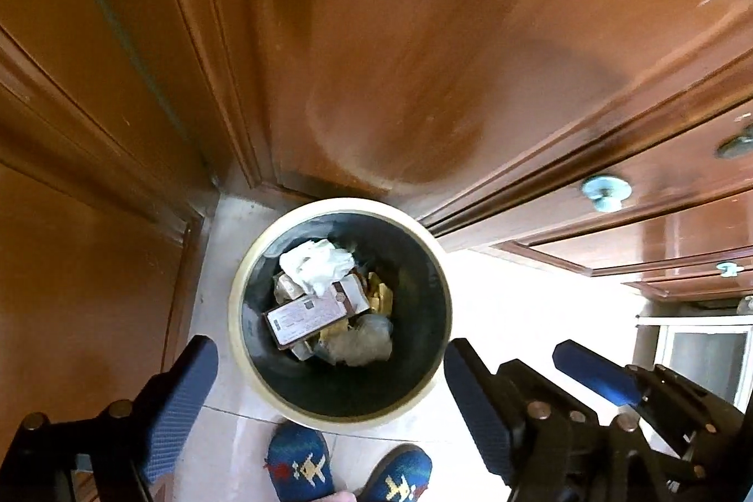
Operator: Can you tell me whether the brown wooden cabinet doors or the crumpled white tissue is closer to the camera?
(A) the crumpled white tissue (B) the brown wooden cabinet doors
Robot: (B)
Operator: The white printed label: how wide?
(A) 14 millimeters (B) 26 millimeters (C) 7 millimeters (D) 50 millimeters
Robot: (D)
Operator: Next: overall length of the white printed label.
(A) 34 millimeters (B) 20 millimeters (C) 97 millimeters (D) 58 millimeters
Robot: (C)
Operator: How far into the scene is the white printed label, counting from the camera?
(A) 3044 millimeters (B) 849 millimeters (C) 448 millimeters (D) 1607 millimeters
Robot: (C)
